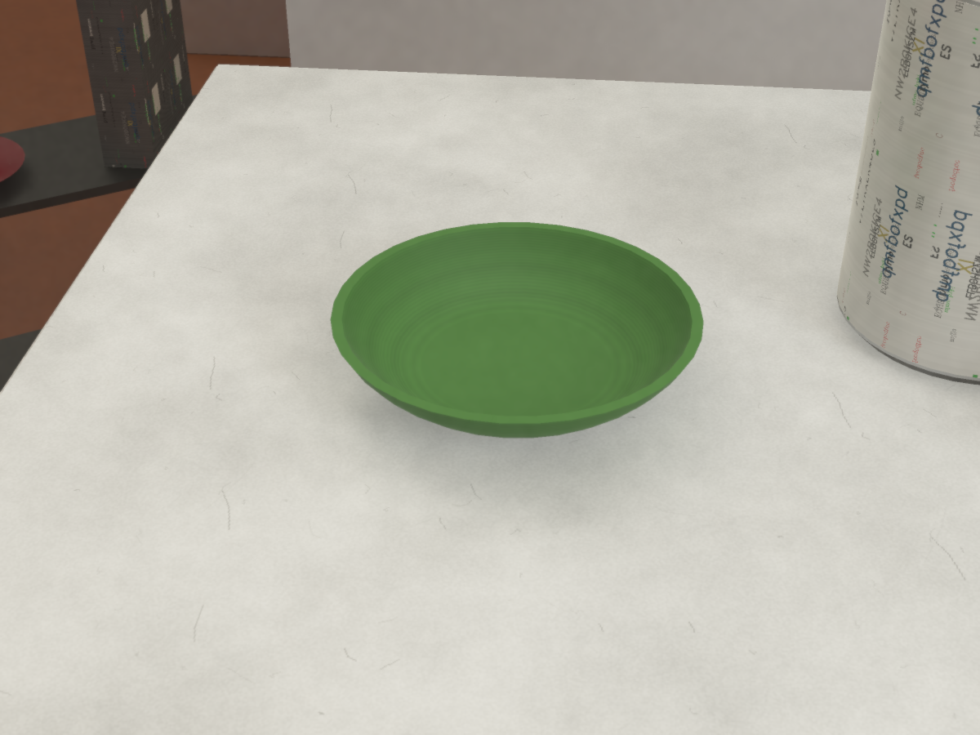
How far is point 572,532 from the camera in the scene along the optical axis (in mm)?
330

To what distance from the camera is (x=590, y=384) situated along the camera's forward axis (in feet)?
1.223

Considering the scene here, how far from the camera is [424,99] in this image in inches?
21.07

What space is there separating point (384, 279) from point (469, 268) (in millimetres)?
28

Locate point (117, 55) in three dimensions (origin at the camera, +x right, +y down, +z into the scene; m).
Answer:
(-0.421, -0.352, 1.565)

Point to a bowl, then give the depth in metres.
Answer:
[517,327], 0.395 metres

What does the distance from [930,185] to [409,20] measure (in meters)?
0.418

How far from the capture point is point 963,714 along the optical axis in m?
0.284

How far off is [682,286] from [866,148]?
62 mm

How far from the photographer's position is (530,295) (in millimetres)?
406

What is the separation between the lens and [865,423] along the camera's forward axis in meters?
0.365

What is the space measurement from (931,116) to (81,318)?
9.56 inches

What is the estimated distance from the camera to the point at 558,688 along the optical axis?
11.41 inches

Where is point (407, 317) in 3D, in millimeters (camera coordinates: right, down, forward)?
(-23, -14, 393)

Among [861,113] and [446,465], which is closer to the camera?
[446,465]

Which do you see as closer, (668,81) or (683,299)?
(683,299)

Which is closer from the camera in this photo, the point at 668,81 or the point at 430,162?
the point at 430,162

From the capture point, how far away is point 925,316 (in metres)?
0.371
